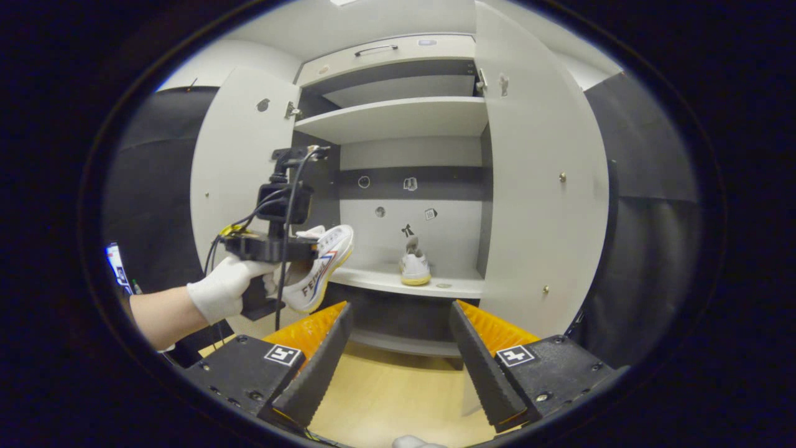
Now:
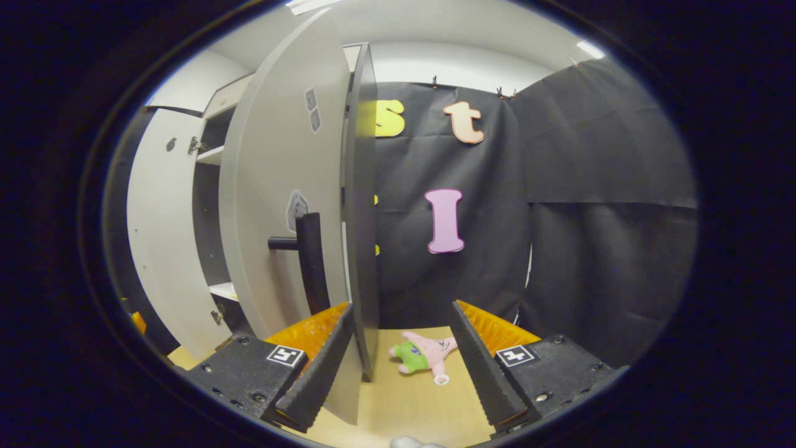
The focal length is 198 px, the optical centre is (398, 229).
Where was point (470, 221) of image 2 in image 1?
hidden
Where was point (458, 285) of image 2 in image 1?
hidden
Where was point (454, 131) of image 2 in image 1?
hidden
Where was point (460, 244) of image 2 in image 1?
hidden
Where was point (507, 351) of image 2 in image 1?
on the gripper
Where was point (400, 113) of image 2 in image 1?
hidden
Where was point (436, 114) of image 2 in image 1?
hidden
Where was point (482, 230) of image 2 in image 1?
hidden
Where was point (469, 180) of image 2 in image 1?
hidden
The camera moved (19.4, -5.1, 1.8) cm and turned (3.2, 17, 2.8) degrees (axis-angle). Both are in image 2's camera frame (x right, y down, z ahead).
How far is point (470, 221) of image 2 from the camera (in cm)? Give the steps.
Same point in image 1: hidden, so can't triangulate
Depth by eye ≈ 88.6 cm
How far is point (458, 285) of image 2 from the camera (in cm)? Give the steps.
Same point in image 1: hidden, so can't triangulate
Depth by eye ≈ 91.8 cm
